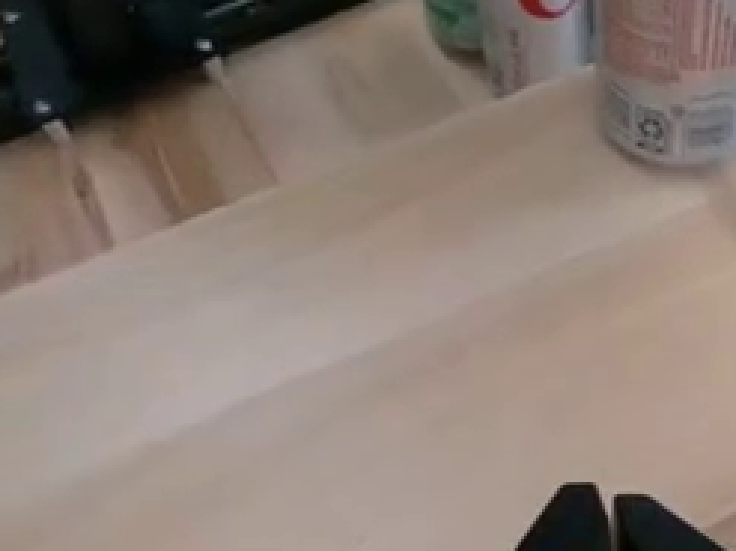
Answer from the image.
<question>From the camera, how far is point (x=210, y=84)? Measure in cm. Digits only.</question>
<answer>67.1</answer>
<question>Give me the range from the camera to point (x=475, y=156). Measure in cm. Digits only.</question>
<answer>37.4</answer>
<question>Depth reading at point (x=281, y=168)? Measure in cm. Digits only.</question>
<answer>60.8</answer>
